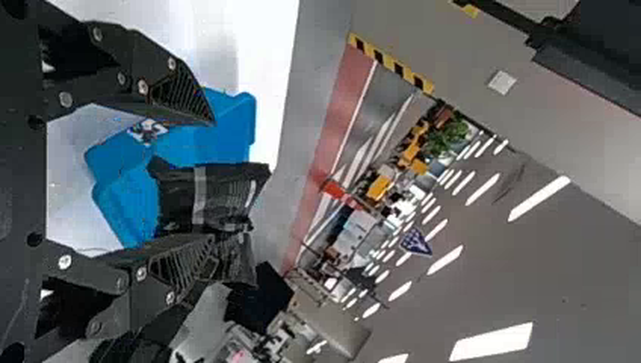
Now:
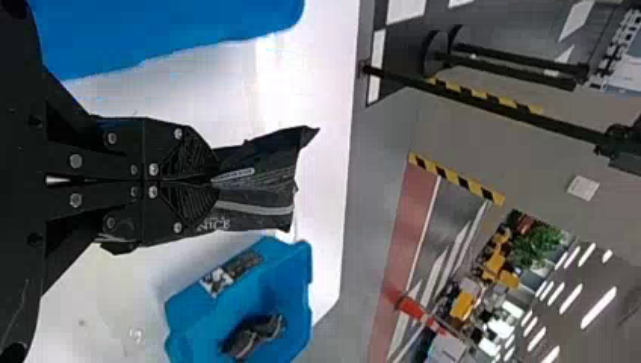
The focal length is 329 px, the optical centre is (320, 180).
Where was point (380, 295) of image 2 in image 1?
[307, 178]
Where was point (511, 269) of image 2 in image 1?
[422, 158]
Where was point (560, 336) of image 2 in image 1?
[449, 212]
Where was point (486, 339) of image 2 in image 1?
[392, 215]
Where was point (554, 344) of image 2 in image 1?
[443, 218]
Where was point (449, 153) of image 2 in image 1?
[389, 36]
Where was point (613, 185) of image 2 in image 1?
[528, 81]
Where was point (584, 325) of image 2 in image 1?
[468, 203]
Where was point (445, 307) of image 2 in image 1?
[363, 189]
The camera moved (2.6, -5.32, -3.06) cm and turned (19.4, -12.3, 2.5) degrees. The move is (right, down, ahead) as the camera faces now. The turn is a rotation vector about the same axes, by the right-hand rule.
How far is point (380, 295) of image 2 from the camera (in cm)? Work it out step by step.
Same point in image 1: (307, 178)
Lens distortion: small
Without the rotation = (307, 178) rotated by (-19.4, 12.3, -2.5) degrees = (383, 294)
Shift in x = 383 − 380 = 3 px, too small to triangulate
Depth by eye ≈ 402.8 cm
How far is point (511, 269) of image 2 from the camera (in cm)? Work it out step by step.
Same point in image 1: (422, 158)
Lens distortion: small
Without the rotation = (422, 158) rotated by (-19.4, 12.3, -2.5) degrees = (514, 269)
Shift in x = 514 − 511 = 3 px, too small to triangulate
Depth by eye ≈ 950.9 cm
